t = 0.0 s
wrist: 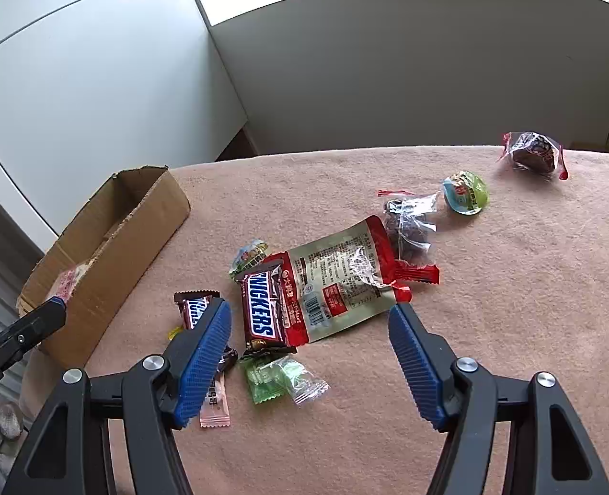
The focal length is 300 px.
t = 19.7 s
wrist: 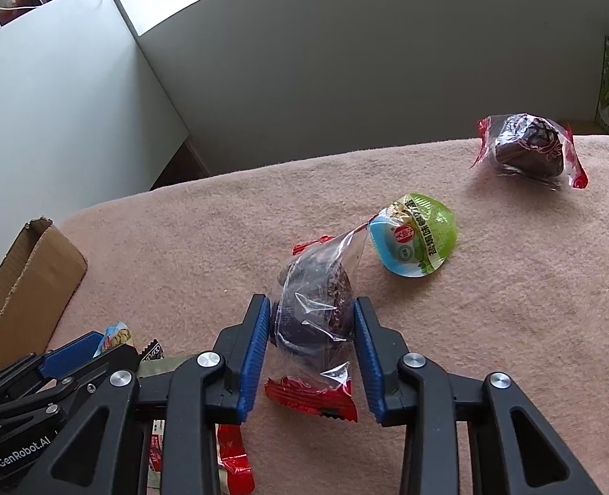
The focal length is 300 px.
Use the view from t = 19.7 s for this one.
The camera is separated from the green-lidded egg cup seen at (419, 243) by 13.1 centimetres.
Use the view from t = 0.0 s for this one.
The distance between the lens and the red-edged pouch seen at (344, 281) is 20.0 centimetres.
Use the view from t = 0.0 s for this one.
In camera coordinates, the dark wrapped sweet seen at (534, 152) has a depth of 20.4 centimetres.
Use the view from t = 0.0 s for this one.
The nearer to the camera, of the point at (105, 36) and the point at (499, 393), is the point at (499, 393).
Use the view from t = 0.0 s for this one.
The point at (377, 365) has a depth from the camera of 17.2 centimetres.
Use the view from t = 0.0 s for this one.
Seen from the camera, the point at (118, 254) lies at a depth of 25.9 centimetres.
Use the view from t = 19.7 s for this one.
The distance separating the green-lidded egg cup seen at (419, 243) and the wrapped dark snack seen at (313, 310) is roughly 6.3 centimetres.
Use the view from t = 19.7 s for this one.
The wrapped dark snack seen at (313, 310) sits 10.0 centimetres from the camera.
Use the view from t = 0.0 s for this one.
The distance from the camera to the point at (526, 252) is 18.1 centimetres.
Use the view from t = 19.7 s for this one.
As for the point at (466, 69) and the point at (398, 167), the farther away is the point at (466, 69).
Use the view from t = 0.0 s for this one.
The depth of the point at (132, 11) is 38.6 centimetres.
